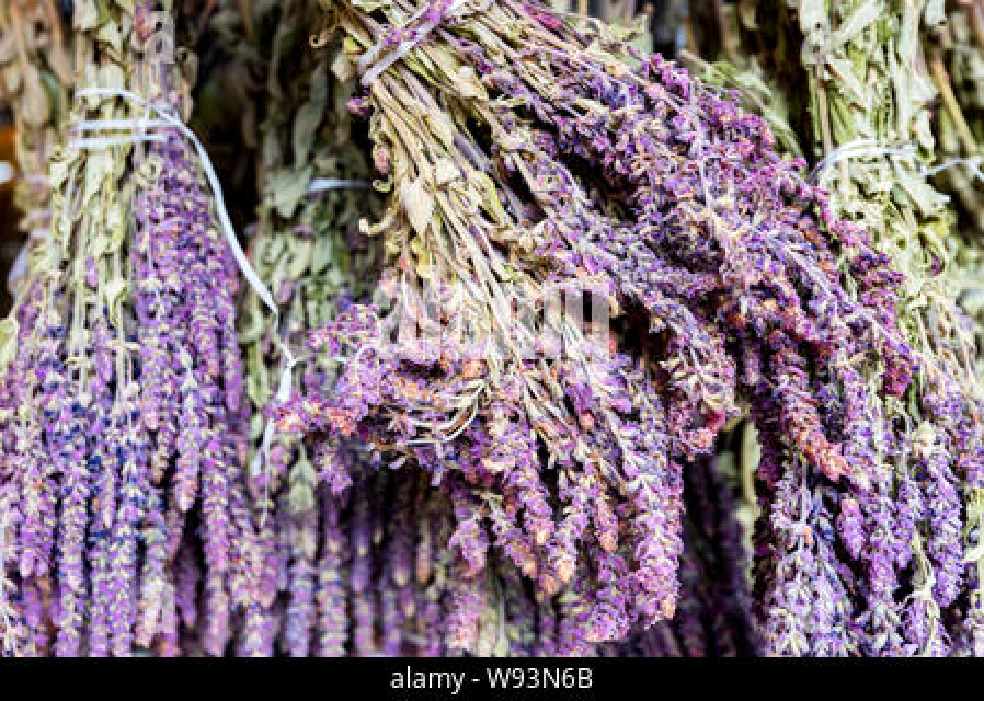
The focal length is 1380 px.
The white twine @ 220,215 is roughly 0.1 inches across.
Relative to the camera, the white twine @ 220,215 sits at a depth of 23.0 inches.
